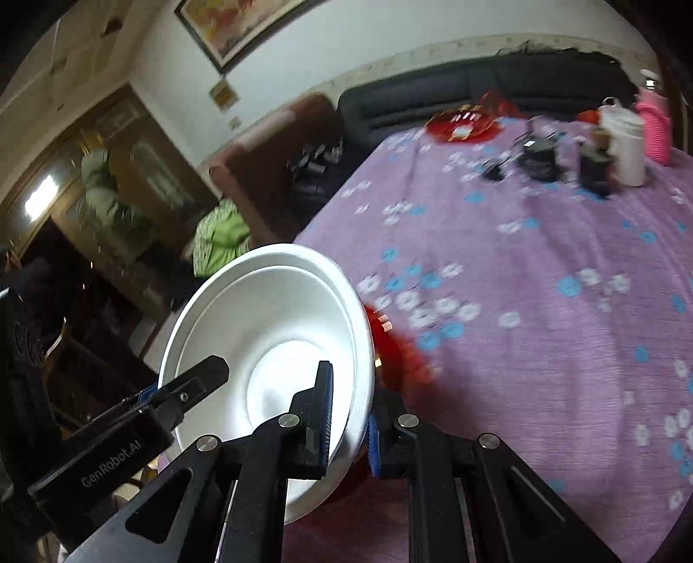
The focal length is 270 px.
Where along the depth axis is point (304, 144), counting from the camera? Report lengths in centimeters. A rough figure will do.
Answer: 136 centimeters
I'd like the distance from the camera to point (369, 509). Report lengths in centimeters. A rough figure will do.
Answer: 16 centimeters
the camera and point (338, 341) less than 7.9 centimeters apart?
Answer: No
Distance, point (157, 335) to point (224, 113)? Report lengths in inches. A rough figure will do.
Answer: 96 inches
